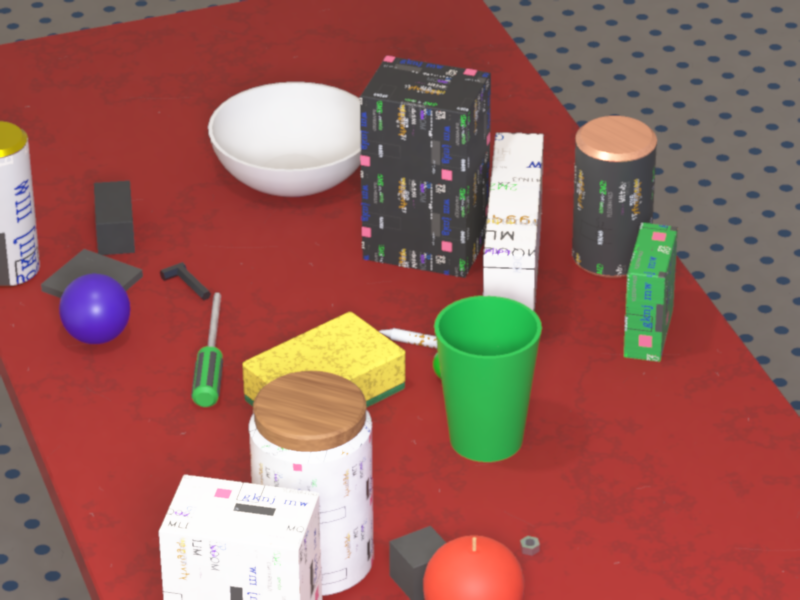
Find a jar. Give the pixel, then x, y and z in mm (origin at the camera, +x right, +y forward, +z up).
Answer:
[323, 459], at (-53, 2040, -111)

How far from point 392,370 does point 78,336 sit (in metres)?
0.257

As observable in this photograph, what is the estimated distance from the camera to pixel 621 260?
2.426m

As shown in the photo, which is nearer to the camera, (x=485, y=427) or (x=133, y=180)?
(x=485, y=427)

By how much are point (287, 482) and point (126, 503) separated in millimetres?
200

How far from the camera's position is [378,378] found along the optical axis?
2.291m

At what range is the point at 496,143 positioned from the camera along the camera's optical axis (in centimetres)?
244.9

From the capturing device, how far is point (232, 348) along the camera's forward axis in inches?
93.06

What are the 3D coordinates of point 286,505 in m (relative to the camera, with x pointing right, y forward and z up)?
(-0.076, 1.963, -0.137)

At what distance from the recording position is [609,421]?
7.489ft

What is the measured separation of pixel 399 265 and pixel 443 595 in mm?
470

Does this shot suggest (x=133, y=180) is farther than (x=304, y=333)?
Yes

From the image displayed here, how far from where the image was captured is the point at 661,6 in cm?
425.8

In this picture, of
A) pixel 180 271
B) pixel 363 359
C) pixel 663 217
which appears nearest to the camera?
pixel 363 359

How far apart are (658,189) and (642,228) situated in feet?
4.997

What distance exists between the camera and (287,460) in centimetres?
204.1

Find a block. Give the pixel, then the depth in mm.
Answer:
(413, 559), 2098 mm

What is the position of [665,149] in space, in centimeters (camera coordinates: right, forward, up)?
(35.6, 394.5, 20.2)

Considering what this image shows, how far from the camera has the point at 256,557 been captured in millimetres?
1938
